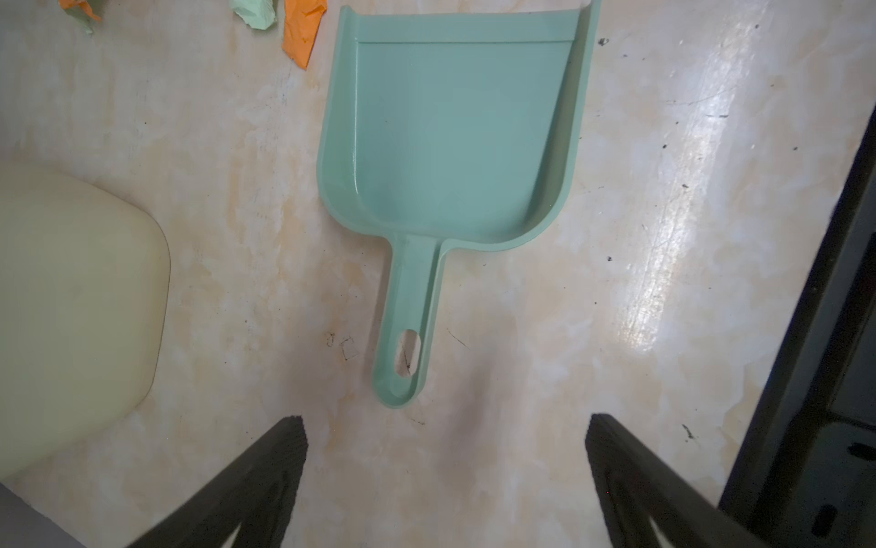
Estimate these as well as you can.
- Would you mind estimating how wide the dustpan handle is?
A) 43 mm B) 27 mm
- B
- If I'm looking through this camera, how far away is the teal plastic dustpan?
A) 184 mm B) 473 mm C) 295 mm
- A
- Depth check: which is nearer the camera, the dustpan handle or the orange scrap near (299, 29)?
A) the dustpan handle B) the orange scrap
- A
